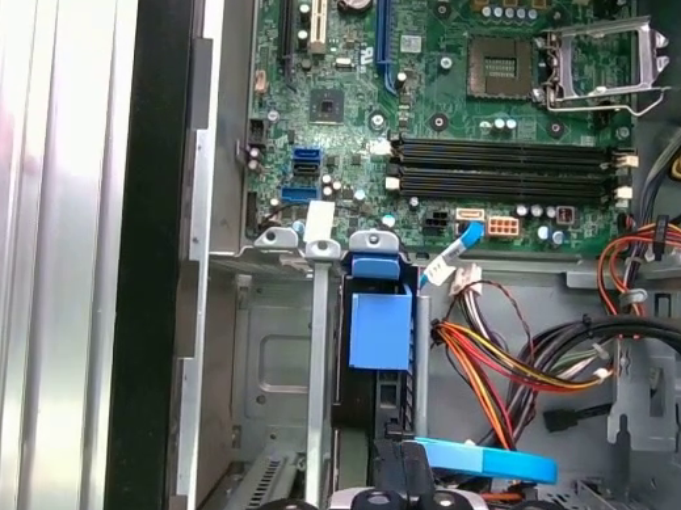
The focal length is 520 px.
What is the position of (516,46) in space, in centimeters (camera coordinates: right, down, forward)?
(11.3, -13.4, 32.8)

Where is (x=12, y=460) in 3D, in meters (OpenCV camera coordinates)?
(-0.209, 0.132, 0.335)

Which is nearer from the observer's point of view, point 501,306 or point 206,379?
point 206,379

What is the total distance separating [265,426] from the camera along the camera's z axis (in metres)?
0.326

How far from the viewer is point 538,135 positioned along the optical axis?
0.325m

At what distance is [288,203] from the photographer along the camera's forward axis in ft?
1.058

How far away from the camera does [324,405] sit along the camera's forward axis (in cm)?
18.3

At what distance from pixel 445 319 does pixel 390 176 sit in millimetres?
95

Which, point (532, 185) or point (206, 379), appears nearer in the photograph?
point (206, 379)

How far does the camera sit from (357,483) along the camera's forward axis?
0.179 metres

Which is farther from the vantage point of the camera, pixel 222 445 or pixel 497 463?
pixel 222 445

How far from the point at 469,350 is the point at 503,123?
15.0 cm

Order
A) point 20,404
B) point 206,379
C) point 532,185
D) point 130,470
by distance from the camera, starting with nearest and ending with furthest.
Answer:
point 130,470
point 206,379
point 532,185
point 20,404

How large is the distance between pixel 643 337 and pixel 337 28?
0.852 ft

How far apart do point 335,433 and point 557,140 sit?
9.51 inches

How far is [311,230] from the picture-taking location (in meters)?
0.261

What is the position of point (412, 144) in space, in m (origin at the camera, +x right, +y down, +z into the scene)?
(0.045, -0.068, 0.320)

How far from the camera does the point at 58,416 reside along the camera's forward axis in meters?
0.337

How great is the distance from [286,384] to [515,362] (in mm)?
145

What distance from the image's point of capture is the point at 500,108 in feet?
1.073

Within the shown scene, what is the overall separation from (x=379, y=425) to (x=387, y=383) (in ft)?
0.049

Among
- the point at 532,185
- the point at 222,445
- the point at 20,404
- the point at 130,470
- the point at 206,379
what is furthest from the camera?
the point at 20,404

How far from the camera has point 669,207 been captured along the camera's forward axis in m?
0.328
